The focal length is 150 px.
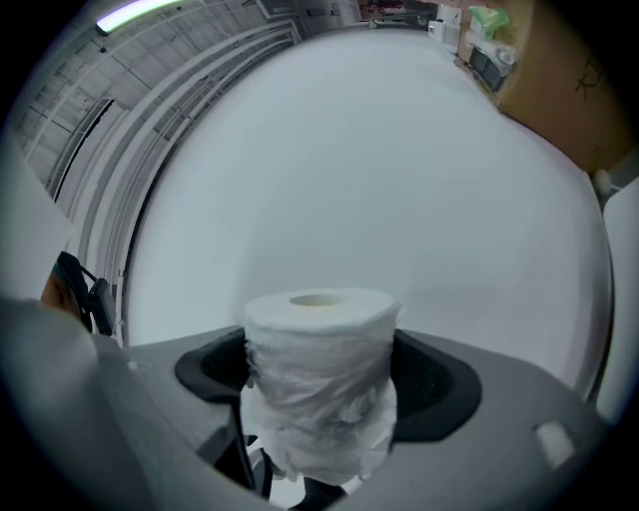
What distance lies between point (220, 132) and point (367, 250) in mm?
930

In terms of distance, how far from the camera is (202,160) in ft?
1.748

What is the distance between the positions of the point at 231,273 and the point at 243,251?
61 millimetres

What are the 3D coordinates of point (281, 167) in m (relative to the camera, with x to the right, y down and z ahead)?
(-0.099, -0.220, 0.337)

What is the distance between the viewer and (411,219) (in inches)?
8.85

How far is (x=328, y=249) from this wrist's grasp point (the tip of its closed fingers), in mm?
165

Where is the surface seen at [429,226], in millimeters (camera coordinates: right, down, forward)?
(179, -49, 214)

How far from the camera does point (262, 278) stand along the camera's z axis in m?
0.284

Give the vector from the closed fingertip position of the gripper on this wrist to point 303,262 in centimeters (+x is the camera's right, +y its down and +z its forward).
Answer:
(-2.4, -4.0, 15.9)

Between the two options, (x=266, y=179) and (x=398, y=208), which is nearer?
(x=398, y=208)

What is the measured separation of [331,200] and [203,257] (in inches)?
14.78

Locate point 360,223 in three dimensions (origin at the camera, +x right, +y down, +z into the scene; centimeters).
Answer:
(6.9, -5.6, 24.9)

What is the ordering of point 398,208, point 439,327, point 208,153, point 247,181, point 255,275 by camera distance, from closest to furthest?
point 439,327 < point 398,208 < point 255,275 < point 247,181 < point 208,153

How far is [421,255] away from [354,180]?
183 millimetres

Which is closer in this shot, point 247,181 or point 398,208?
point 398,208

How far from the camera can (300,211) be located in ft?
0.952

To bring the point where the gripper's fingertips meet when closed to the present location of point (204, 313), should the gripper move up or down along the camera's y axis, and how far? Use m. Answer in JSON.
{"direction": "down", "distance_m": 0.098}

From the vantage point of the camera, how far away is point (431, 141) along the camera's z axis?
23.6 centimetres

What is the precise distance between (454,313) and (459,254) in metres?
0.094

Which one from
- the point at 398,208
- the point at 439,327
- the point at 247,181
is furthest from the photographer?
the point at 247,181

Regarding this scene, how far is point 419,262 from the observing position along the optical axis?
0.688 feet

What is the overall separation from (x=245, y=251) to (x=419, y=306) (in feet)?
1.141

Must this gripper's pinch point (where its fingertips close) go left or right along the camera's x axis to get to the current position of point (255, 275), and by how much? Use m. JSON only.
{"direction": "left", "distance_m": 0.126}

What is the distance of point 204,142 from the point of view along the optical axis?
1.988ft

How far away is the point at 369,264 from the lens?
0.232 meters

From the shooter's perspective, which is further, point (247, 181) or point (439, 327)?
point (247, 181)

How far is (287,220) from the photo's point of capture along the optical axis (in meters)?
0.295
